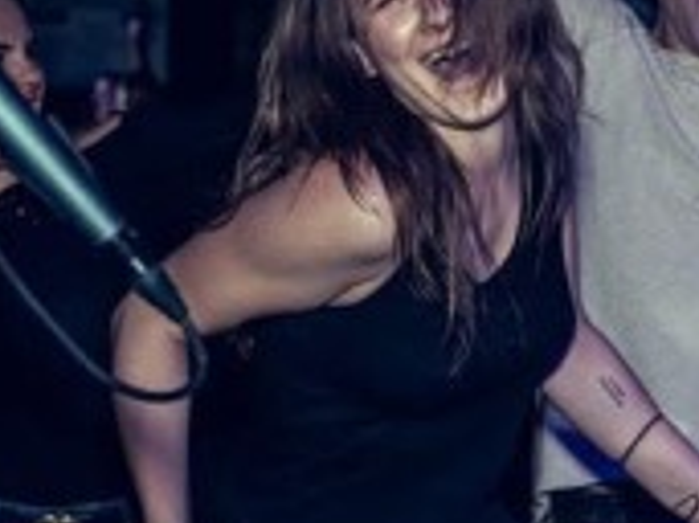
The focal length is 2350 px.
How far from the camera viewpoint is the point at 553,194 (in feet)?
8.84

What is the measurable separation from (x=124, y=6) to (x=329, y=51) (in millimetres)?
3293

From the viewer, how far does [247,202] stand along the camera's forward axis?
247cm

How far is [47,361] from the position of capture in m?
3.32

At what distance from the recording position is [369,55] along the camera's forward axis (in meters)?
2.63

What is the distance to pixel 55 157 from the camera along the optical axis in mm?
1500

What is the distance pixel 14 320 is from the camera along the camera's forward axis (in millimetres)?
3373

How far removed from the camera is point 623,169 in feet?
11.9

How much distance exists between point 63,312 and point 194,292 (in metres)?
0.84

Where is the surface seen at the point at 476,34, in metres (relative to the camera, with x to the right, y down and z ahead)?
(0.14, -0.25, 2.59)

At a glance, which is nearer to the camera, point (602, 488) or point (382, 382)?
point (382, 382)

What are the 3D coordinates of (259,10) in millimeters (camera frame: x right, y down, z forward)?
(-225, -633, 5964)

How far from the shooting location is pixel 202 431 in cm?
328

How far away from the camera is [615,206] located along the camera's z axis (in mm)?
3634

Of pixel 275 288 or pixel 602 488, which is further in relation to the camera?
pixel 602 488

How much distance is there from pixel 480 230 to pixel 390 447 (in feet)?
0.87

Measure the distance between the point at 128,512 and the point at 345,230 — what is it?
1086 mm

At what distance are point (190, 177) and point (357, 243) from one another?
1.10 m

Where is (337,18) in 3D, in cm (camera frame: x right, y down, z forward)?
(-1, -27, 263)

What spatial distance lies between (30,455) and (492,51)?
1.05m
